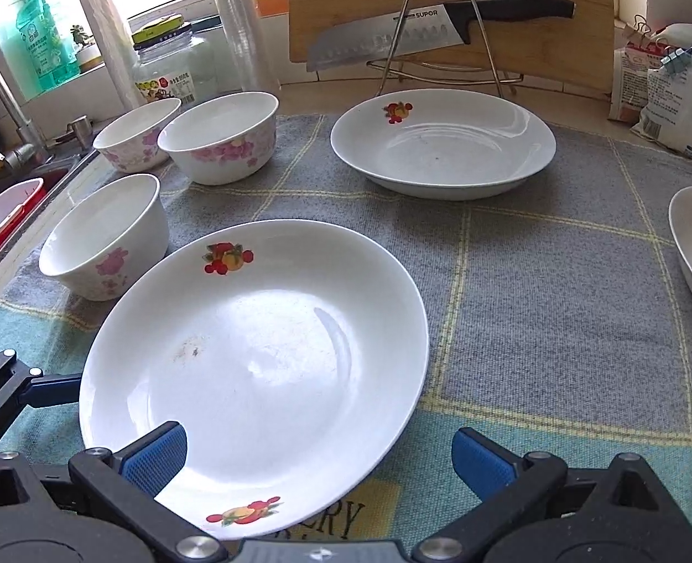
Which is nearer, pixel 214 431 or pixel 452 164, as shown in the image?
pixel 214 431

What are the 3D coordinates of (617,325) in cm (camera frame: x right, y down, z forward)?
(15.8, 2.0, 20.1)

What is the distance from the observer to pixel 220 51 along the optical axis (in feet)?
1.698

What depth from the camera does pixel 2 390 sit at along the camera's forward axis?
0.160 meters

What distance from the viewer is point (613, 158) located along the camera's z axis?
32.2 centimetres

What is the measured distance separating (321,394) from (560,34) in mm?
401

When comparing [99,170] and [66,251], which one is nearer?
[66,251]

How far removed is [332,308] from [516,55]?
327mm

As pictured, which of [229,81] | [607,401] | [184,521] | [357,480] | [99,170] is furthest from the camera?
[229,81]

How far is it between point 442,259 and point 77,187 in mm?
469

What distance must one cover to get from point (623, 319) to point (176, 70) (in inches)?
21.22

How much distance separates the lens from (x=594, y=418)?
0.169 m

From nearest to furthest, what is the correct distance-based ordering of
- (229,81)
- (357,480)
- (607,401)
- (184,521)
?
(184,521) < (357,480) < (607,401) < (229,81)

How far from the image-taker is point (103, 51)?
46.4 cm

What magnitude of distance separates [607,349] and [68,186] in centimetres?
61.4

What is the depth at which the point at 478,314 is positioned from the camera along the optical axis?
222mm

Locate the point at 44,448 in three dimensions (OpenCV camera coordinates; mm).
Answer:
(-191, 100, 193)

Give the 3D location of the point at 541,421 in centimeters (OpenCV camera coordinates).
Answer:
(9.5, 6.4, 17.4)

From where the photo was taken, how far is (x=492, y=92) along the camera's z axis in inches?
16.90

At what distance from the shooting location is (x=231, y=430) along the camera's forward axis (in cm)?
18.7

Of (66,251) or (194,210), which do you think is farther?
(194,210)

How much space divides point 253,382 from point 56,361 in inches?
6.34

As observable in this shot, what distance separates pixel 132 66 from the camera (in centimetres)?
49.6
